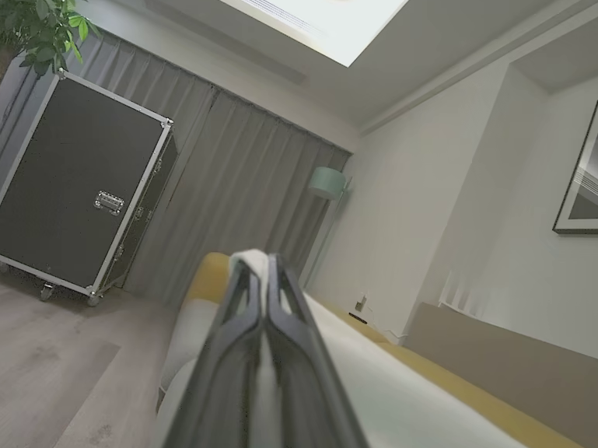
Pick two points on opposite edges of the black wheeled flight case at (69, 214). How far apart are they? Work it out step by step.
Actual size ≈ 115.7 cm
Opposite edges: (40, 279), (123, 98)
Apparent size = sqrt((123 - 40)^2 + (279 - 98)^2) = 199 px
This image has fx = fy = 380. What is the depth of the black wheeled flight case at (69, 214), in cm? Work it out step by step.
Depth = focal length * actual size / apparent size = 380 * 115.7 / 199 = 220.9 cm
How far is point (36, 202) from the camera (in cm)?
216.6
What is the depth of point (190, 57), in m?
3.329
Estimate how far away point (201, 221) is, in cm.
342.4
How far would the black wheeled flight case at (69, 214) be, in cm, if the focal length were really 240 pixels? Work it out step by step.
Depth = focal length * actual size / apparent size = 240 * 115.7 / 199 = 139.5 cm
